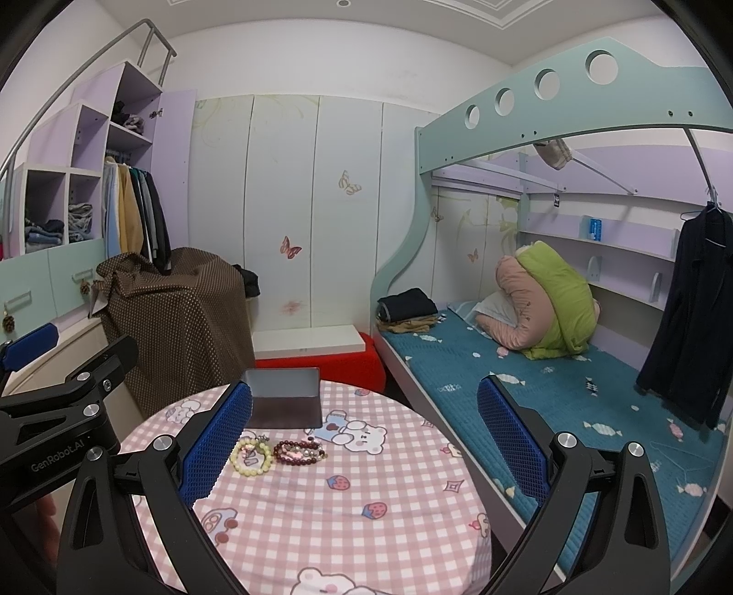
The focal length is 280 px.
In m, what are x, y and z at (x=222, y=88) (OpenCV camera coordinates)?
(-0.873, -1.359, 1.231)

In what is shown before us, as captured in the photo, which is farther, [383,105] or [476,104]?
[383,105]

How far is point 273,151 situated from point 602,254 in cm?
204.0

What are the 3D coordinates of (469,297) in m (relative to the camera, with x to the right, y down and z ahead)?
(0.795, -0.051, 1.976)

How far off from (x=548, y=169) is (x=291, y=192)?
1.788m

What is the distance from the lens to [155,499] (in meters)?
0.042

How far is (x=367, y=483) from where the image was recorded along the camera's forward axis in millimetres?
335

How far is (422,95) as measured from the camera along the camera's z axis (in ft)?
5.028

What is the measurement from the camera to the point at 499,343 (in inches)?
56.68

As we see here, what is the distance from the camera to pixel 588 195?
1268mm

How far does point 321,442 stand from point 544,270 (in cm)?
143.5

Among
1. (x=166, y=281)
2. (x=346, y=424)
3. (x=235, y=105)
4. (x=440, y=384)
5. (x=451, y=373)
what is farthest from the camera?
(x=235, y=105)

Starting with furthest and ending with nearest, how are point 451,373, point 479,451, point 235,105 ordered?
point 235,105
point 451,373
point 479,451

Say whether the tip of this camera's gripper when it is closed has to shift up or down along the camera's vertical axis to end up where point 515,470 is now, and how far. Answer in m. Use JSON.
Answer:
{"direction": "down", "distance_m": 0.020}

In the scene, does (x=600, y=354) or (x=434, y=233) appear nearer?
(x=600, y=354)

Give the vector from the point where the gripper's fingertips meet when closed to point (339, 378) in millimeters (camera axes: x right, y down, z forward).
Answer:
(-122, 367, 1387)

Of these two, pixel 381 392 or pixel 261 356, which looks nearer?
pixel 261 356

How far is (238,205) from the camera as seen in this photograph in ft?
4.868

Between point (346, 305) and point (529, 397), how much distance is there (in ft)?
3.968

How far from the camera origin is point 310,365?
4.791ft

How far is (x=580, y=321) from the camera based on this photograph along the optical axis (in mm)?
1133

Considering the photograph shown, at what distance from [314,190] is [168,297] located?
106.3cm

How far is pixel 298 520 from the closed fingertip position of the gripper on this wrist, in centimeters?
27.9

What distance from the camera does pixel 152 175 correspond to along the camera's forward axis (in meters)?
1.193

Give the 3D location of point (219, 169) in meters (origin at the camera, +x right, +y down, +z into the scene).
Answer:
(-0.840, -0.802, 1.388)

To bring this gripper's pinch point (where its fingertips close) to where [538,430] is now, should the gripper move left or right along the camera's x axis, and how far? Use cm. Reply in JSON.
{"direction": "right", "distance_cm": 5.6}

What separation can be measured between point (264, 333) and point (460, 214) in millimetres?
1510
